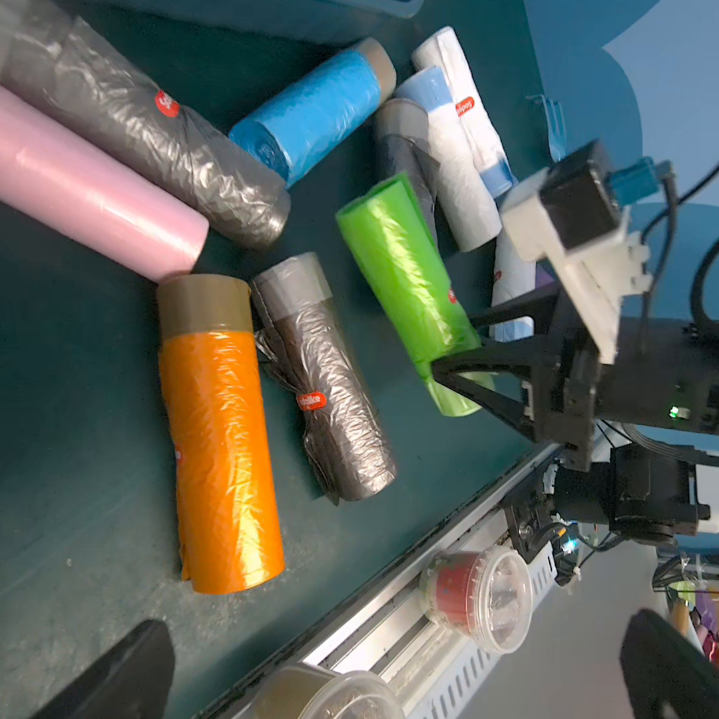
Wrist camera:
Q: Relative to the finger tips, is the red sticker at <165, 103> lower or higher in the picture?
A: In the picture, the red sticker at <165, 103> appears higher than the finger tips.
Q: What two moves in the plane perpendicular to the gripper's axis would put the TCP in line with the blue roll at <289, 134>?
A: Aligning the claw with the blue roll at <289, 134> in the end effector's frame takes 6.2 cm left and 8.4 cm up.
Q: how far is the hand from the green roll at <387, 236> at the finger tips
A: The fingertips are 21.3 cm from the green roll at <387, 236>.
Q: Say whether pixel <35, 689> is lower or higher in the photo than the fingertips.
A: In the photo, pixel <35, 689> appears lower than the fingertips.
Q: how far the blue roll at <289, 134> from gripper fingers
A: It measures 25.3 cm.
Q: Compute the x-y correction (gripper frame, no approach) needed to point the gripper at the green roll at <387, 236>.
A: Aligning the claw with the green roll at <387, 236> in the tool frame takes 0.4 cm left and 3.2 cm up.
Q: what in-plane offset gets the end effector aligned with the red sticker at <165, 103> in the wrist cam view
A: You'd go 11.0 cm left and 9.7 cm up.
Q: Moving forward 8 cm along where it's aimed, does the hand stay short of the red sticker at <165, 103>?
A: yes
